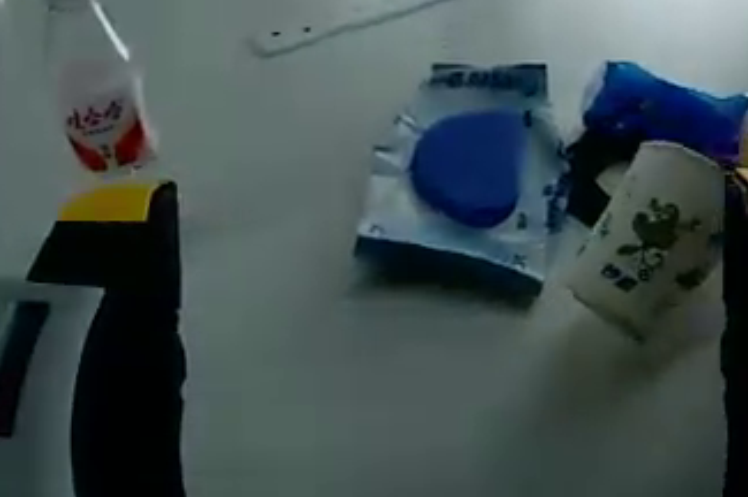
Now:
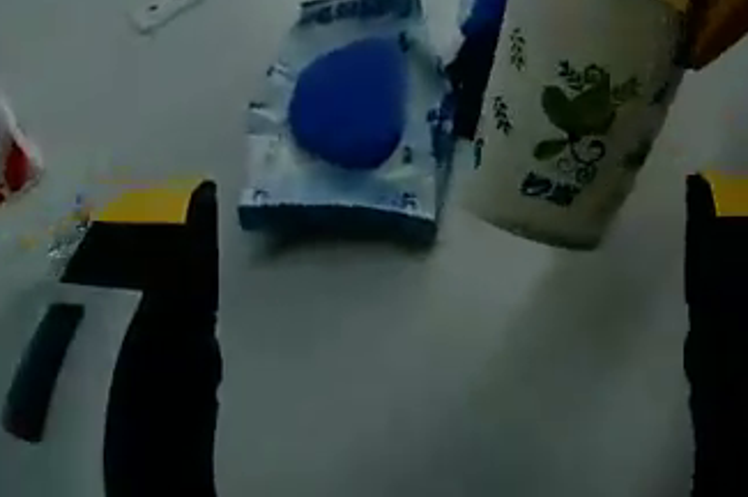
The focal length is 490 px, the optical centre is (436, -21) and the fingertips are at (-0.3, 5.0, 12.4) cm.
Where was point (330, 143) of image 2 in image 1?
[449, 197]
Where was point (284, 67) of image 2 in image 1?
[411, 120]
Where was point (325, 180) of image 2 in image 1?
[442, 229]
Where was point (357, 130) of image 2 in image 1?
[476, 190]
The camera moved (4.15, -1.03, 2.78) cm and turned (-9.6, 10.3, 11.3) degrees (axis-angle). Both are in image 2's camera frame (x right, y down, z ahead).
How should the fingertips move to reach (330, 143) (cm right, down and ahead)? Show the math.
Same point in image 1: (449, 197)
Lens distortion: too large to triangulate
Depth ≈ 27.4 cm
Right of the camera ≈ -6.3 cm
Down from the camera ≈ 9.8 cm
From the fingertips = (right, down, depth) - fingertips = (-6.3, 9.8, 27.4) - (-0.3, 5.0, 12.4) = (-6.0, 4.8, 15.0) cm
Is that point where the fingertips would close? no
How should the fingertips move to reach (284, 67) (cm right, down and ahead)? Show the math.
Same point in image 1: (411, 120)
Lens distortion: too large to triangulate
Depth ≈ 33.9 cm
Right of the camera ≈ -11.1 cm
Down from the camera ≈ 6.4 cm
From the fingertips = (right, down, depth) - fingertips = (-11.1, 6.4, 33.9) - (-0.3, 5.0, 12.4) = (-10.8, 1.4, 21.5) cm
Is that point where the fingertips would close? no
